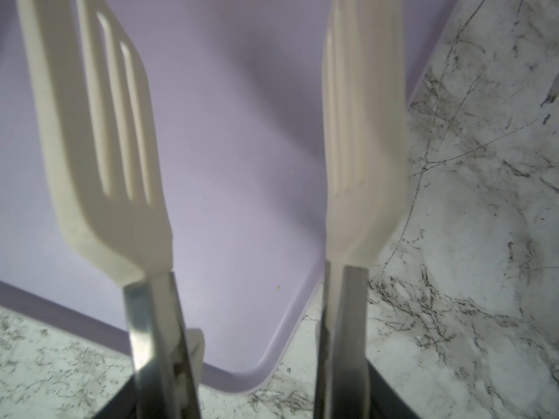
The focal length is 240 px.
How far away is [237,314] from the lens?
19.4 centimetres

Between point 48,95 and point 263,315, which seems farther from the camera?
point 263,315

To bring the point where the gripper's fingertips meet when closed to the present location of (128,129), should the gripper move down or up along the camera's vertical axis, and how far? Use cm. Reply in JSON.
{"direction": "up", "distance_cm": 7.1}

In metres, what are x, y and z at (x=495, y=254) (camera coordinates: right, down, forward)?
(0.194, 0.037, 0.232)

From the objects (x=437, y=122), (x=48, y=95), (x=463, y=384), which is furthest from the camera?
(x=463, y=384)

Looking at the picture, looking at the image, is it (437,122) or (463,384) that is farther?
(463,384)

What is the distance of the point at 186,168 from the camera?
169 millimetres

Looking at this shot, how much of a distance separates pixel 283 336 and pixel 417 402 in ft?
0.501

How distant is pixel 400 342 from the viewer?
229 millimetres

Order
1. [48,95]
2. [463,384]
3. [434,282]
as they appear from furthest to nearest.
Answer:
[463,384]
[434,282]
[48,95]

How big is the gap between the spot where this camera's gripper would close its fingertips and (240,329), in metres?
0.113

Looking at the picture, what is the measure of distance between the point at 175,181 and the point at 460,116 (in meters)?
0.235

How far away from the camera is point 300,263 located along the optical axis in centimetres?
19.7

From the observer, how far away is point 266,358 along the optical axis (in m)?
0.204

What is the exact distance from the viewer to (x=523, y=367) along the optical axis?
0.845 feet

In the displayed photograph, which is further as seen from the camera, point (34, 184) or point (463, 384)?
point (463, 384)

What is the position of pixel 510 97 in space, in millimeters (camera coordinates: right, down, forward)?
(190, -87, 211)

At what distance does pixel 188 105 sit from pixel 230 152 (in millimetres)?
43

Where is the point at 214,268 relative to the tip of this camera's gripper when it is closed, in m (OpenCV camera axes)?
(-0.045, -0.004, 0.088)

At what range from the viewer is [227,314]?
0.192 metres

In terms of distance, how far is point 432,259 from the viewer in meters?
0.221

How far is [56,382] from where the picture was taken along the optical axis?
179mm

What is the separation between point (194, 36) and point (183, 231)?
13.1cm

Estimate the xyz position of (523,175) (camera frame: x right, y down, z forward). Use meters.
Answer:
(0.212, -0.028, 0.224)

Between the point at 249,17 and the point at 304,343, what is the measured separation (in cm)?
24.5

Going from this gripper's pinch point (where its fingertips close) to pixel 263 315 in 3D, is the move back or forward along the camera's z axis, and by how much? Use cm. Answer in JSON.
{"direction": "forward", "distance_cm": 10.2}
